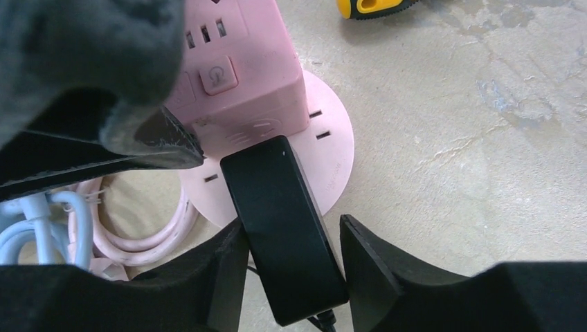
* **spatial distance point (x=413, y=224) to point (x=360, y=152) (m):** 0.054
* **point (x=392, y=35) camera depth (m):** 0.198
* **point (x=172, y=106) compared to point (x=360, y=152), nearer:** point (x=172, y=106)
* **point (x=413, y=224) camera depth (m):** 0.181
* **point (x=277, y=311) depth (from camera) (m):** 0.114
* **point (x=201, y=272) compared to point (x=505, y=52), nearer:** point (x=201, y=272)
